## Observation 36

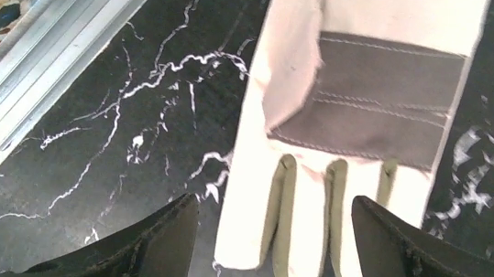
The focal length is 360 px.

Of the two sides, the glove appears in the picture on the right.
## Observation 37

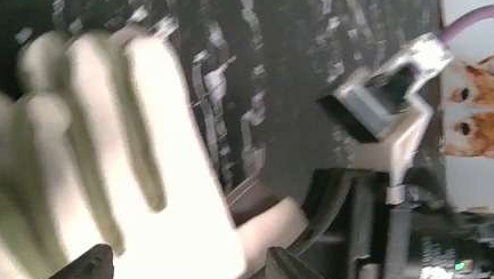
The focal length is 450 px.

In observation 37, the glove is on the left.
